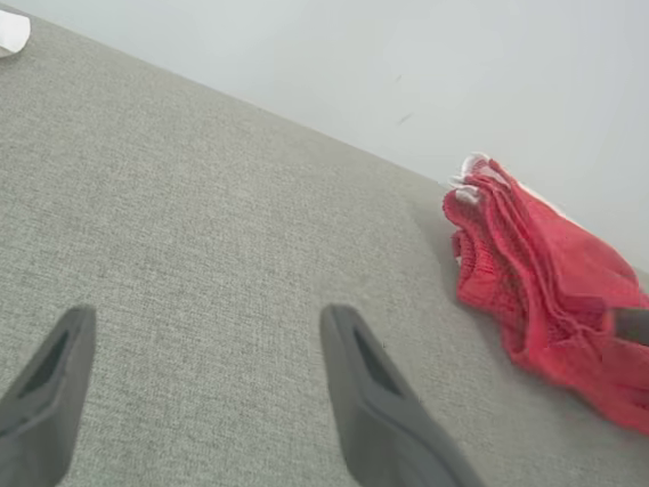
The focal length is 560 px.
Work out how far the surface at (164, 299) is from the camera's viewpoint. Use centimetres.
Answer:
22.5
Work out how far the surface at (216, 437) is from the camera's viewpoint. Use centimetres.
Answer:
19.2
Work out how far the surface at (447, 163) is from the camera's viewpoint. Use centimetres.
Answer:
72.6
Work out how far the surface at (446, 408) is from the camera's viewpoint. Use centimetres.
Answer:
26.5
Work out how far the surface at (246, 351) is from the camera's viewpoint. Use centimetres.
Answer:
22.7
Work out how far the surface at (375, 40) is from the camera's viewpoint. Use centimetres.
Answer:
63.6
